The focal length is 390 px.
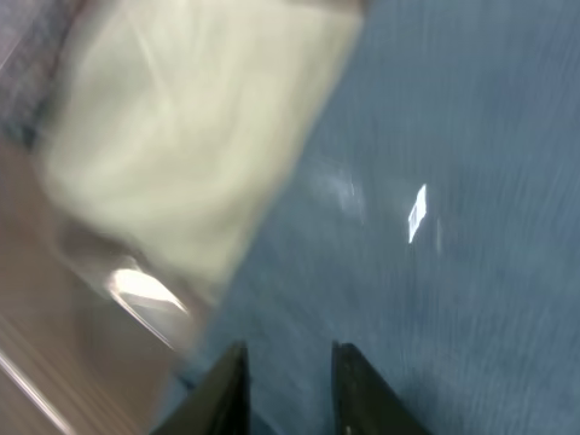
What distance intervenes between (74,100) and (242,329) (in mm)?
164

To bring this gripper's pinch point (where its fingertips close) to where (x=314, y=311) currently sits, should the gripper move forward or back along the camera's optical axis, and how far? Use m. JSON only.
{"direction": "forward", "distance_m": 0.037}

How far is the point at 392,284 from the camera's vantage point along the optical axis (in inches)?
4.95

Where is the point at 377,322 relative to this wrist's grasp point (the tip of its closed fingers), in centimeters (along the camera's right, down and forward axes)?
(2.6, -0.1, 2.9)

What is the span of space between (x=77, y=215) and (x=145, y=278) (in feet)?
0.187

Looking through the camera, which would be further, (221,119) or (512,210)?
(221,119)

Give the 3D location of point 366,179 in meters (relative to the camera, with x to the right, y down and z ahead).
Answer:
(0.027, -0.014, 0.139)

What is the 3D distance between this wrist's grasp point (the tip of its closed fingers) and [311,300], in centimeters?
4.0

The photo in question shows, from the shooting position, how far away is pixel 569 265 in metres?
0.120

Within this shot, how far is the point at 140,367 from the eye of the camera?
246 millimetres

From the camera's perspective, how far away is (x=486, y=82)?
13.2 centimetres

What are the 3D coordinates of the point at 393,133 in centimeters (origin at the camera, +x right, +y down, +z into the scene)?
(3.7, -3.0, 13.9)

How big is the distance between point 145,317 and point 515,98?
0.233 m

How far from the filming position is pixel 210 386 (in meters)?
0.069

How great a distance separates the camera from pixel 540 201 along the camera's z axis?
12.5 centimetres

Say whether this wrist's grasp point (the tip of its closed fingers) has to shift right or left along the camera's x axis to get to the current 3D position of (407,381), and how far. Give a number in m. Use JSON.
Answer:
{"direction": "right", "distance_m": 0.033}

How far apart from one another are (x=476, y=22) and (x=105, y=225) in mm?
203

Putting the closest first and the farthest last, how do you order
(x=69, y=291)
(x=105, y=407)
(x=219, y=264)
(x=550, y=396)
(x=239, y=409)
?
(x=239, y=409)
(x=550, y=396)
(x=219, y=264)
(x=105, y=407)
(x=69, y=291)

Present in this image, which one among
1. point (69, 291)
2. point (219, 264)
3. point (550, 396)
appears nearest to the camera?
point (550, 396)

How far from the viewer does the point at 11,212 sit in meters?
0.299

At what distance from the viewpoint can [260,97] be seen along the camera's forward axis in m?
0.201

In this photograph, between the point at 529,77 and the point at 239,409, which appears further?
the point at 529,77

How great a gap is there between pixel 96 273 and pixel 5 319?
79 mm

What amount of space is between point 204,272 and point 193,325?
62 millimetres

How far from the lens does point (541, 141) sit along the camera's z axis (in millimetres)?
127

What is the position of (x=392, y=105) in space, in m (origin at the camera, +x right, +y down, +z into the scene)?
(0.037, -0.041, 0.142)
